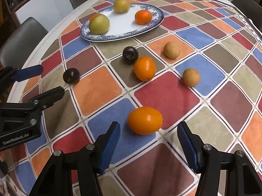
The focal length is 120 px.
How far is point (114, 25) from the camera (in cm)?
25.1
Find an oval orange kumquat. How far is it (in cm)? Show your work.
Pixel: (145, 120)
Endpoints: (128, 125), (161, 115)
Size in the image = √((161 - 128)² + (125 - 115)²) = 34 px
True size ≈ 3.6 cm
Distance from the camera = focal length × true size / size in the image = 120 × 3.6 / 34 = 12.7 cm
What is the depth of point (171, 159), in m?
0.119
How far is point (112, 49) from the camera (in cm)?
20.7
